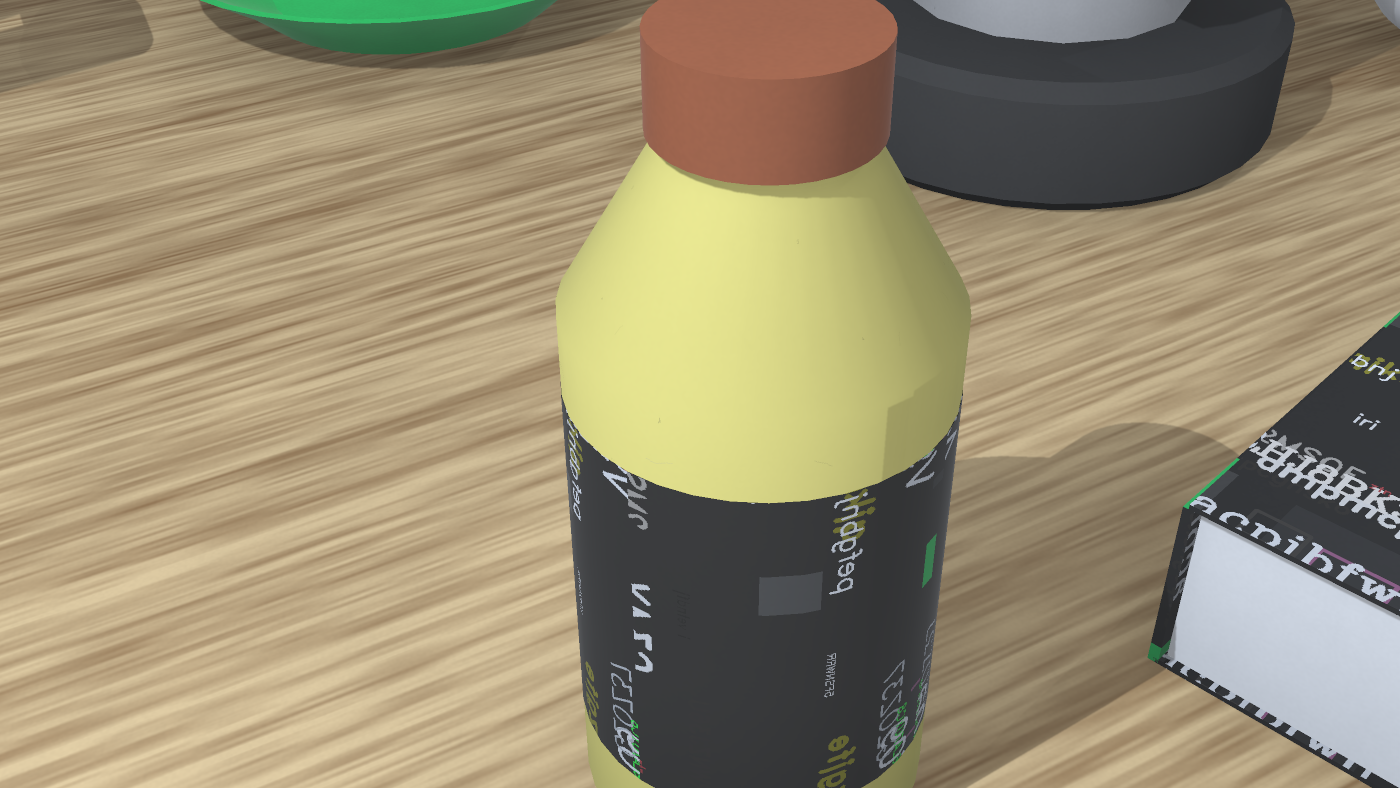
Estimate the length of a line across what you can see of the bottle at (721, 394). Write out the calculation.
Real size ≈ 5.1 cm
Opposite edges: (561, 394), (962, 394)
Size in pixels = 962 − 561 = 401 px
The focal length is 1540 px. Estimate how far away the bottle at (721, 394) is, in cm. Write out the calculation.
Distance = focal length × real size / size in pixels = 1540 × 5.1 / 401 = 19.6 cm
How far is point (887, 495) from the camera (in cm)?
19.3
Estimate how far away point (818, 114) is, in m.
0.171
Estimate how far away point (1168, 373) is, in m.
0.335
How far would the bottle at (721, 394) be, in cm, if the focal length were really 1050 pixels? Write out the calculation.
Distance = focal length × real size / size in pixels = 1050 × 5.1 / 401 = 13.4 cm
